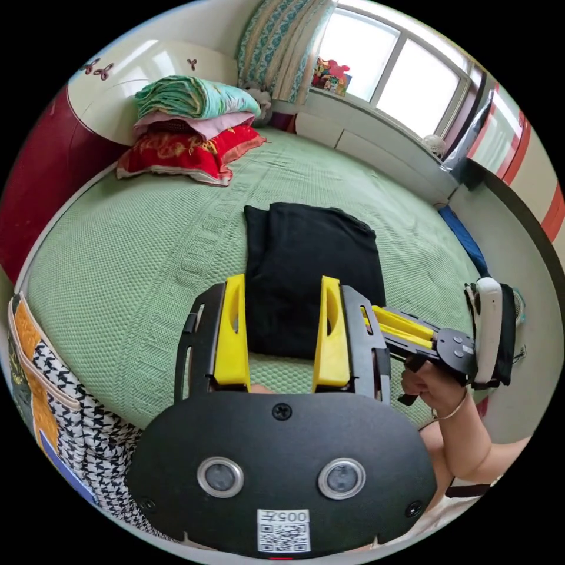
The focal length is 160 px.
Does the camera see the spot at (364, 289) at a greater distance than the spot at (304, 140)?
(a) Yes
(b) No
(b) No
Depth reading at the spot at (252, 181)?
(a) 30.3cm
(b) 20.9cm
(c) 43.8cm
(c) 43.8cm
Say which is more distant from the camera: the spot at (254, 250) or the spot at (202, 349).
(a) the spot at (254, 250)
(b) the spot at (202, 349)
(a) the spot at (254, 250)
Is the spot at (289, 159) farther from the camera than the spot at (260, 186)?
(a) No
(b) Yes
(b) Yes
